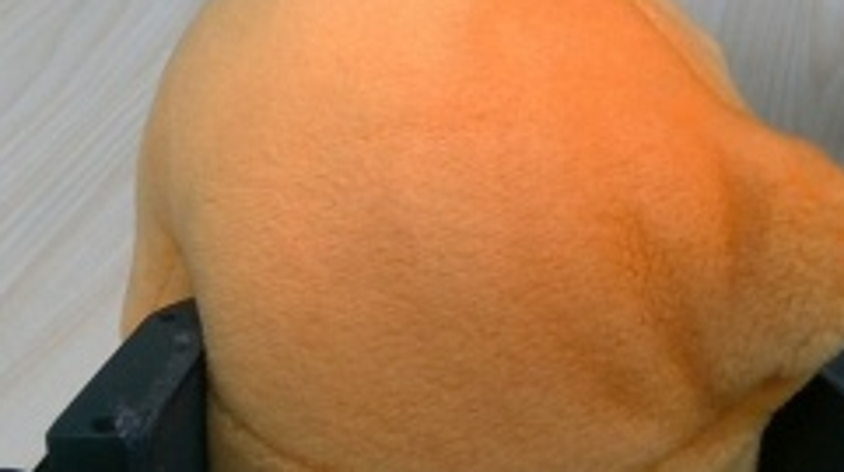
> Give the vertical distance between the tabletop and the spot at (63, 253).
about 0.000 m
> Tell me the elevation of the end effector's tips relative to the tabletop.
about 0.083 m
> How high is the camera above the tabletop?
about 0.178 m
